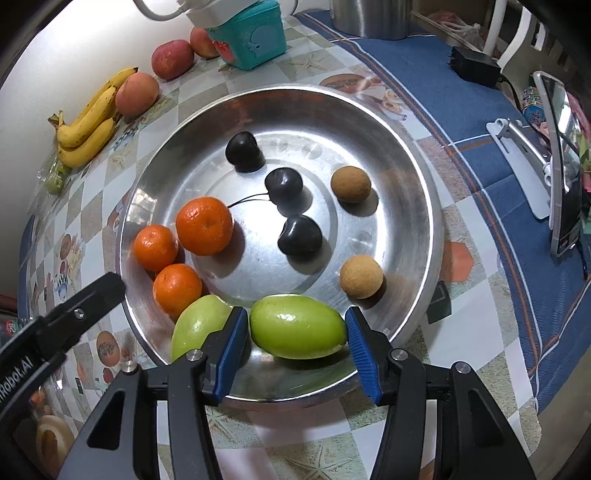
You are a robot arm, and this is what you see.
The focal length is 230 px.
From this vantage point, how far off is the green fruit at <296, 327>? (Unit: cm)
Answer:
10.1
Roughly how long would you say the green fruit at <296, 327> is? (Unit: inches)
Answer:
1.9
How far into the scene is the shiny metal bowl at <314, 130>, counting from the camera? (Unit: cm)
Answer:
16.1
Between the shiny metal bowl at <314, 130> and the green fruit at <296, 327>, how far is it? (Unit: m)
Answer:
0.145
